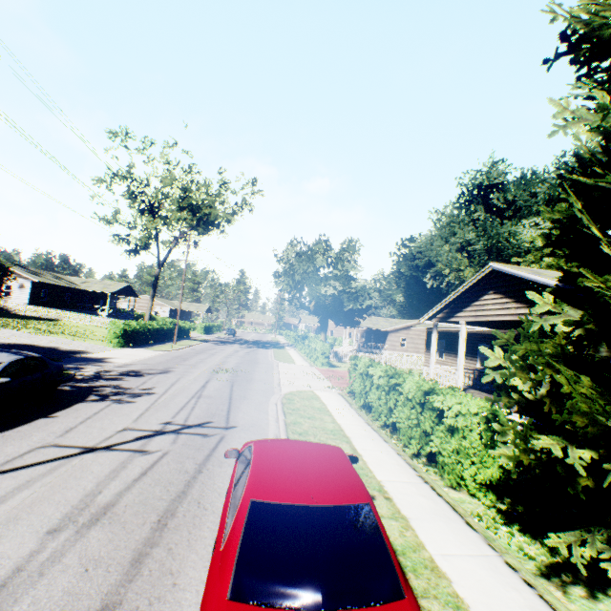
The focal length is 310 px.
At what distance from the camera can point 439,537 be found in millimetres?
5082

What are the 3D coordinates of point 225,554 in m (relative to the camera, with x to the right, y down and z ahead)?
(-0.72, 2.24, 2.75)

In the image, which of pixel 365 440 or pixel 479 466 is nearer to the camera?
pixel 479 466

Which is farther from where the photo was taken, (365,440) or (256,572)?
(365,440)

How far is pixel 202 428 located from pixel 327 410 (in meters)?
5.10

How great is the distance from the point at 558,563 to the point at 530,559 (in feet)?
1.31

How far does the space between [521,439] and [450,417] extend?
2.67 m

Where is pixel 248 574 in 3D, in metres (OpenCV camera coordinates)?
(-0.47, 2.22, 2.52)

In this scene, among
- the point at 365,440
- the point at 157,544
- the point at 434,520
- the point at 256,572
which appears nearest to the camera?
the point at 256,572

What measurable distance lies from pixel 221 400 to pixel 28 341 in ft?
57.2

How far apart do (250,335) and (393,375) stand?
220 ft

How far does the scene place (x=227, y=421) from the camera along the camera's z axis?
1003 centimetres

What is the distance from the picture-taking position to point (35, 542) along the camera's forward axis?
4.18 m

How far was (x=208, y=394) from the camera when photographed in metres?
13.2

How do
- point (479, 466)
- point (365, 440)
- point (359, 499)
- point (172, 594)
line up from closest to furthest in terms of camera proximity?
point (359, 499)
point (172, 594)
point (479, 466)
point (365, 440)

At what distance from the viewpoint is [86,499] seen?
205 inches

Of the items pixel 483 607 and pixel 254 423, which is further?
pixel 254 423

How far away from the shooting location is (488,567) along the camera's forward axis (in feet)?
14.8

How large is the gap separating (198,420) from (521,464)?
8540 mm

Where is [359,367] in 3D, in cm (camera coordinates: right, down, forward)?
(251, 286, 1420)

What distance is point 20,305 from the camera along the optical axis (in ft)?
132

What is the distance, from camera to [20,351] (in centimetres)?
936

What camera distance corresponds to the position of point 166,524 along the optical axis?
15.8 feet
